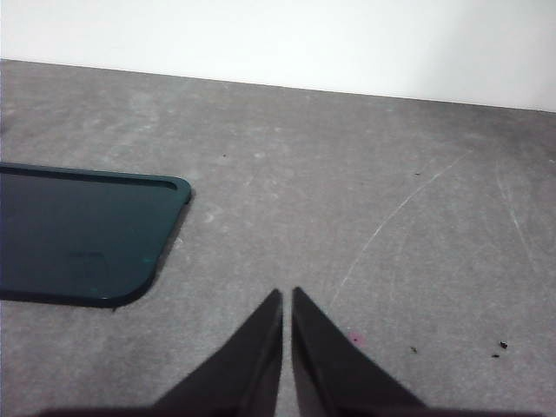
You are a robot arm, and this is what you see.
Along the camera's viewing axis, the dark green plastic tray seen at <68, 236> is 0.308 m out.
